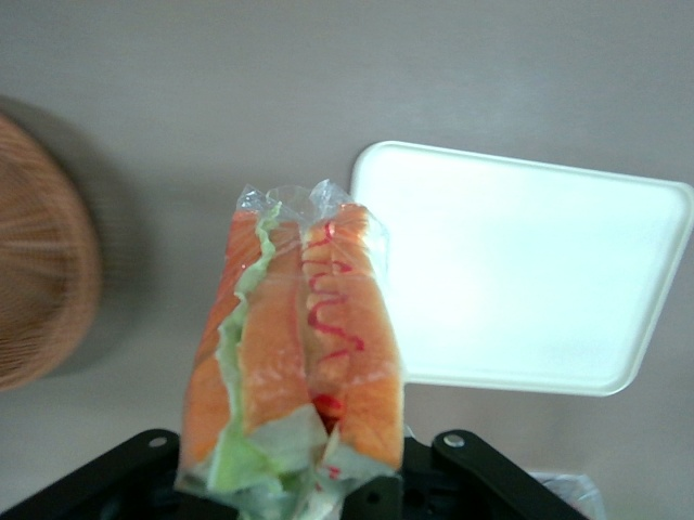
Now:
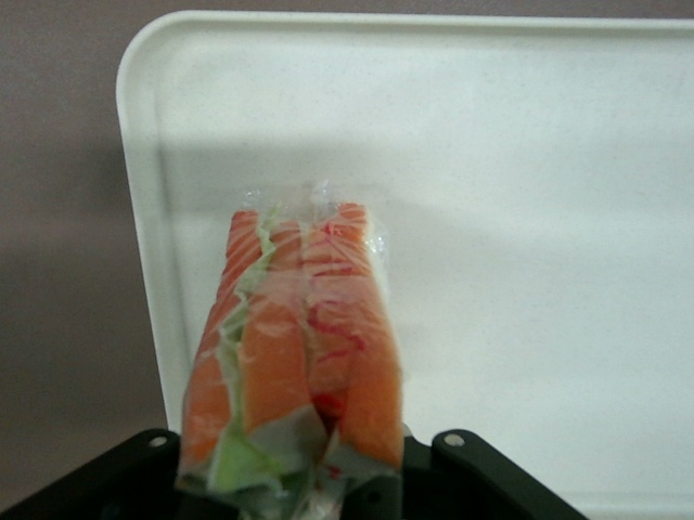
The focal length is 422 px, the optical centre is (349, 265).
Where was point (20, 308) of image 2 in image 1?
hidden
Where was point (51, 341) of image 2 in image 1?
hidden
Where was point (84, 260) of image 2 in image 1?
hidden
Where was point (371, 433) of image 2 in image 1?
moved
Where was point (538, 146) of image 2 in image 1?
[515, 204]
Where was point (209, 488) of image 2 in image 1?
on the gripper
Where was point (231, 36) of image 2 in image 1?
[403, 148]
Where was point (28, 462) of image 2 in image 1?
hidden
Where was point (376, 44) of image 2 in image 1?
[458, 158]
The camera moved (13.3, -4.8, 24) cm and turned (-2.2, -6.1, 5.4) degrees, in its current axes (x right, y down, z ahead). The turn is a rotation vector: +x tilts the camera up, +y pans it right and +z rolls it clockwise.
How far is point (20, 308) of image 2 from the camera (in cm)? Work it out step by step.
Match in image 1: hidden, so can't triangulate
Depth by eye ≈ 21.0 cm
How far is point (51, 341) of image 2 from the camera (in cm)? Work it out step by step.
Match in image 1: hidden, so can't triangulate
Depth by eye ≈ 21.6 cm
